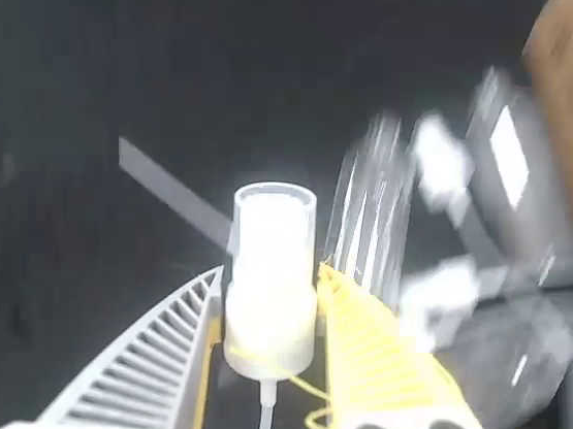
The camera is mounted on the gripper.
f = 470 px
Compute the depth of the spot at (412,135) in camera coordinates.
0.300 meters.

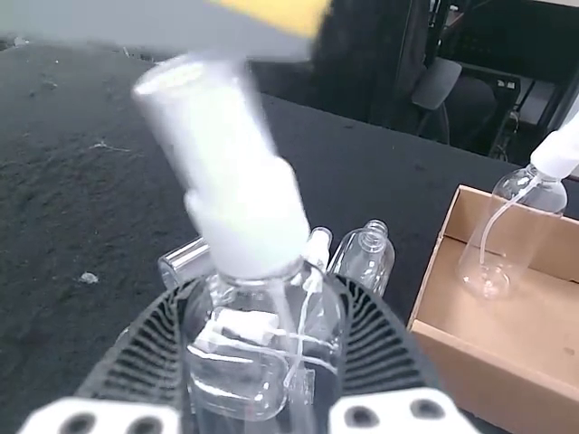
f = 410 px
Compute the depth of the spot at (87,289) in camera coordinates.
0.340 meters.

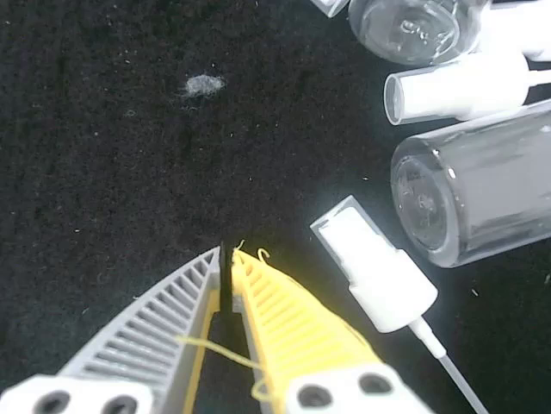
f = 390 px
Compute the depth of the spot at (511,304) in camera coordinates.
0.142 meters.

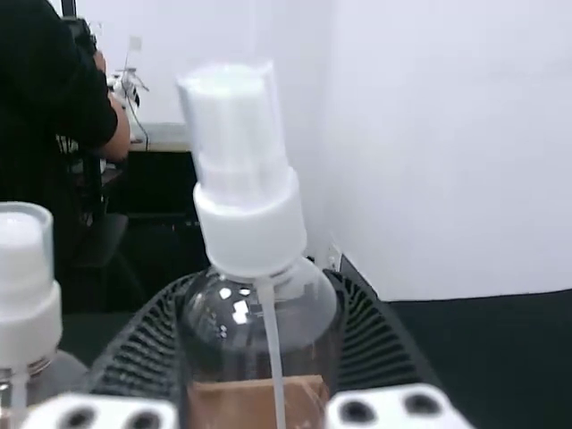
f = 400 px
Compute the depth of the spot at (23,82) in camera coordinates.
0.655 meters.

